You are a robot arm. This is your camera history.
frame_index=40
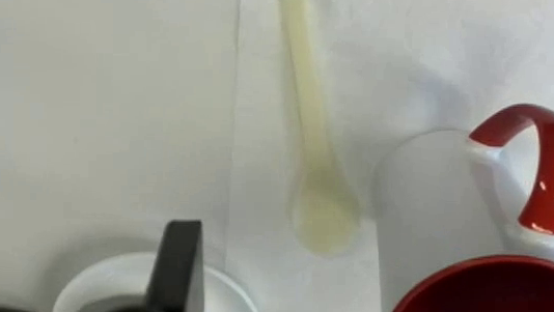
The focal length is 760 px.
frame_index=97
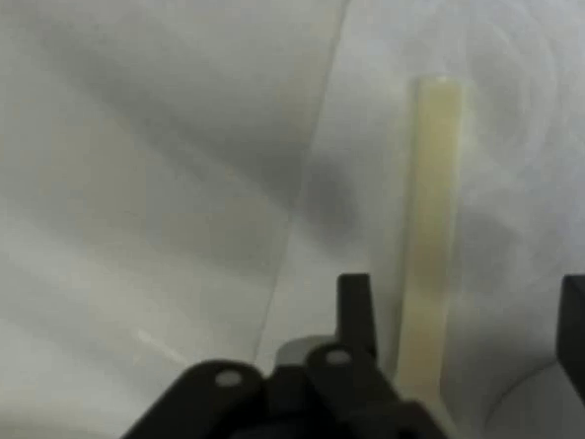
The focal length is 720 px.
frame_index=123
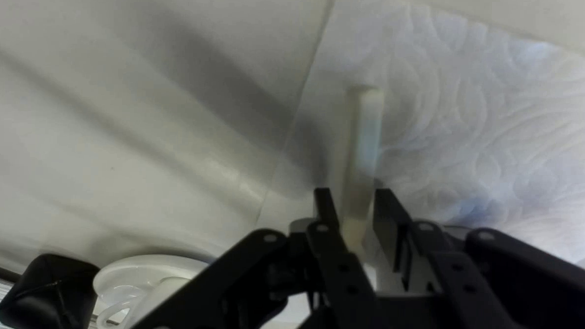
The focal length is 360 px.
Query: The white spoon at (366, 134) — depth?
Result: Roughly 5.8 inches.
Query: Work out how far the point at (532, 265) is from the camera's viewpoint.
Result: Roughly 4.1 inches.
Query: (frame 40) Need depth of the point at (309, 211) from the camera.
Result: Roughly 16.3 inches.
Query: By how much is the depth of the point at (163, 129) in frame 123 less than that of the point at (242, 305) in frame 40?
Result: 10.4 inches.
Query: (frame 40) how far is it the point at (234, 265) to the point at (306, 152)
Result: Roughly 3.4 inches.
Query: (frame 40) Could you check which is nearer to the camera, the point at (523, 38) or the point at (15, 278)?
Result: The point at (523, 38).
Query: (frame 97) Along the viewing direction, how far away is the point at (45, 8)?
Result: Roughly 6.1 inches.
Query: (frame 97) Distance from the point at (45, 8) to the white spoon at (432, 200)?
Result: Roughly 3.8 inches.
